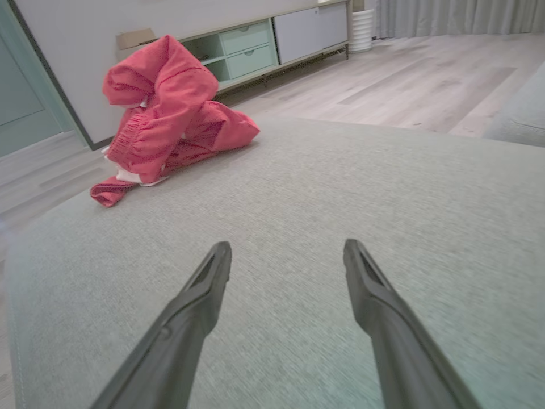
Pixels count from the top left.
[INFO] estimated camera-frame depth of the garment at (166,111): 0.334 metres
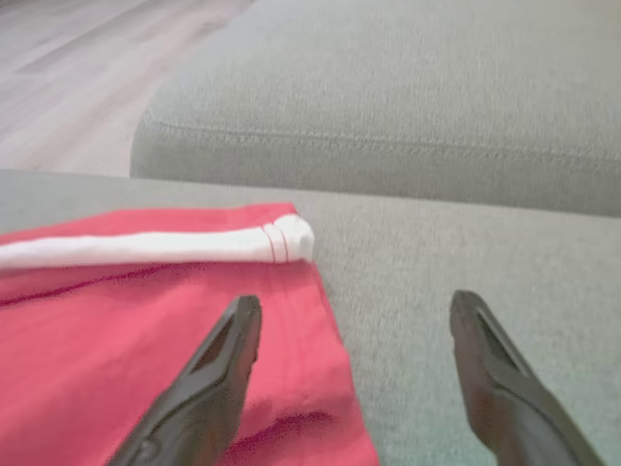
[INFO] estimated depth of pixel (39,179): 0.284 metres
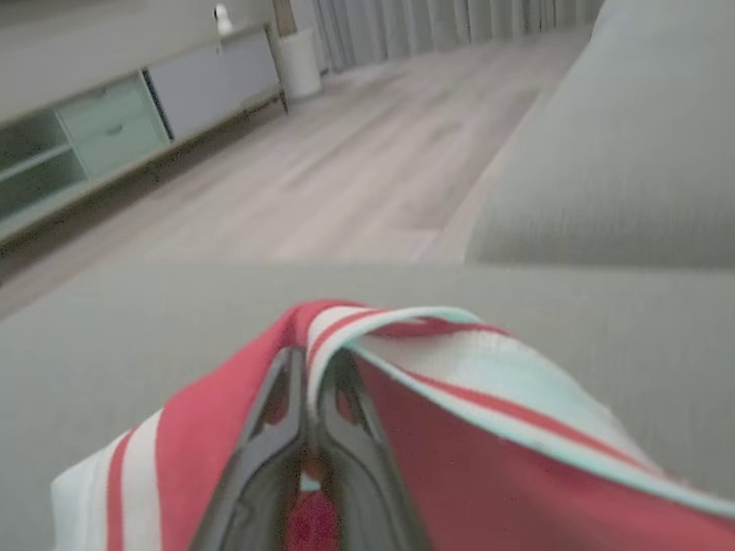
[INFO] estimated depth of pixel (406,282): 0.350 metres
